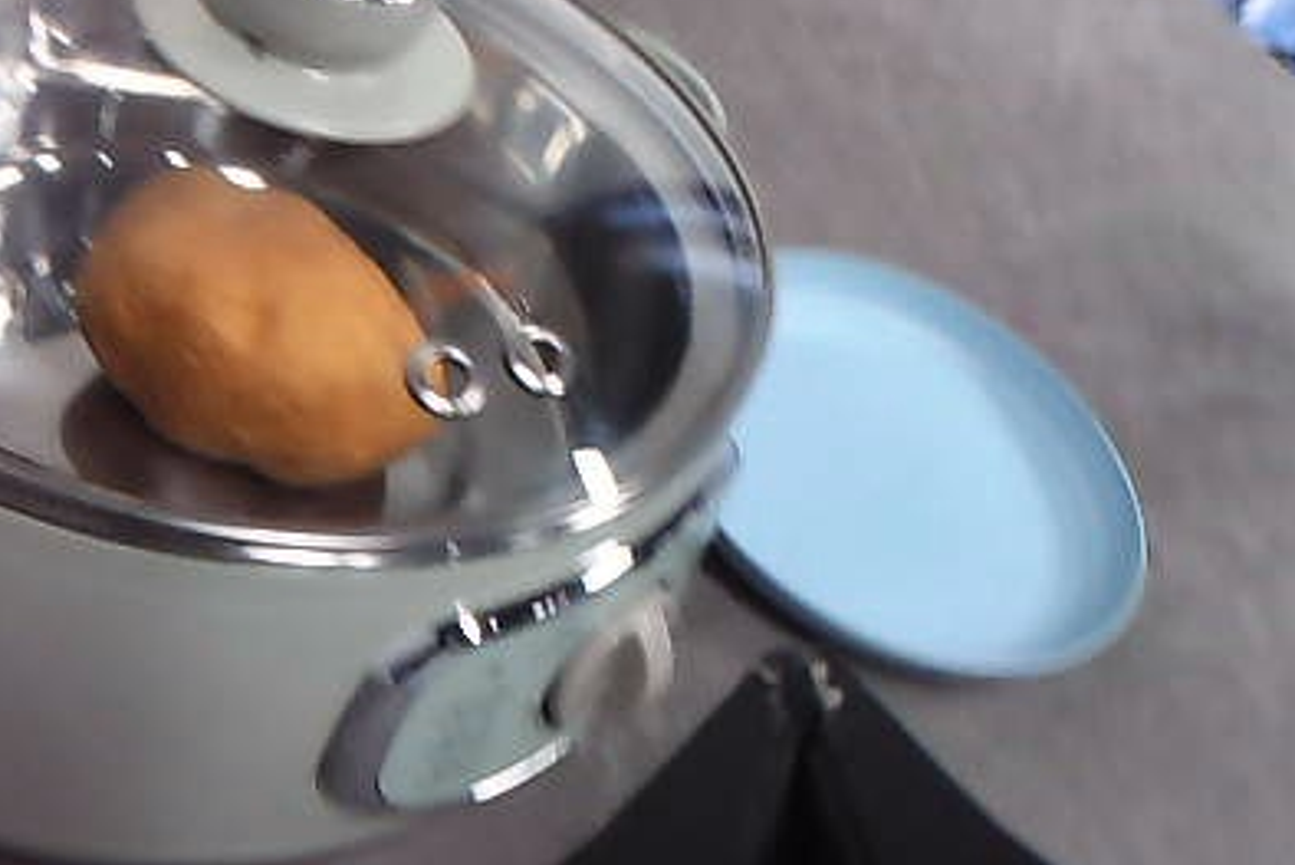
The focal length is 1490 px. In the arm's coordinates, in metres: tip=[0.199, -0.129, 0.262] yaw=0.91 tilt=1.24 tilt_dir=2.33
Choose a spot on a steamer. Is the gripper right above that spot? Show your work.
Steamer: pixel (119, 593)
Going straight down, the gripper lands: below the picture
Gap right in the picture ~ -0.076 m
Gap up in the picture ~ 0.096 m
Picture right, in the arm's axes = (cos(yaw), sin(yaw)) = (cos(0.91), sin(0.91)) = (0.614, 0.790)
Picture up, in the arm's axes = (-sin(yaw), cos(yaw)) = (-0.790, 0.614)
Move = gap right * picture right + gap up * picture up = -0.076 * (0.614, 0.790) + 0.096 * (-0.790, 0.614) = (-0.123, -0.001) m
Target = tip + move = (0.199, -0.129) + (-0.123, -0.001) = (0.076, -0.130) m
Length of the move = sqrt((-0.123)**2 + (-0.001)**2) = 0.123 m
Lined up (within 0.02 m)? 0.123 >= 0.02, so no
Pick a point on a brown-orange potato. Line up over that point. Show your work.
Brown-orange potato: pixel (254, 323)
Going straight down, the gripper lands: below the picture
Gap right in the picture ~ -0.075 m
Gap up in the picture ~ 0.189 m
Picture right, in the arm's axes = (cos(yaw), sin(yaw)) = (cos(0.91), sin(0.91)) = (0.614, 0.790)
Picture up, in the arm's axes = (-sin(yaw), cos(yaw)) = (-0.790, 0.614)
Move = gap right * picture right + gap up * picture up = -0.075 * (0.614, 0.790) + 0.189 * (-0.790, 0.614) = (-0.195, 0.057) m
Target = tip + move = (0.199, -0.129) + (-0.195, 0.057) = (0.004, -0.072) m
Length of the move = sqrt((-0.195)**2 + 0.057**2) = 0.203 m
Already lined up (within 0.02 m)? 0.203 >= 0.02, so no
